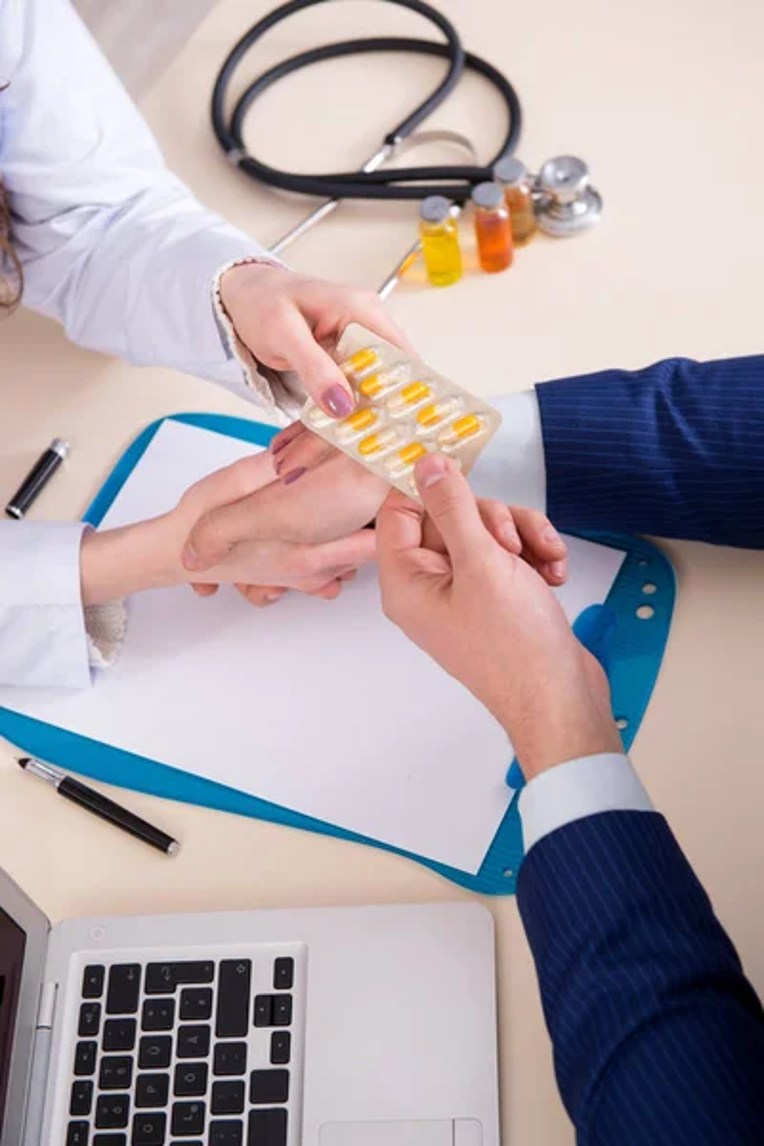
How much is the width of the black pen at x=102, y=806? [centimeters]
1.1 centimeters

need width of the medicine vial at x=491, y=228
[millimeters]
22 millimeters

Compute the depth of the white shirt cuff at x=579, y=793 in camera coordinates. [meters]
0.945 meters

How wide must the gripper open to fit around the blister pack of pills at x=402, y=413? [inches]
2.6 inches

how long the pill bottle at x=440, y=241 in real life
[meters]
0.059 meters

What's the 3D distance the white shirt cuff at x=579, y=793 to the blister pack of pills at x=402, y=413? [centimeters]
24.7 centimeters

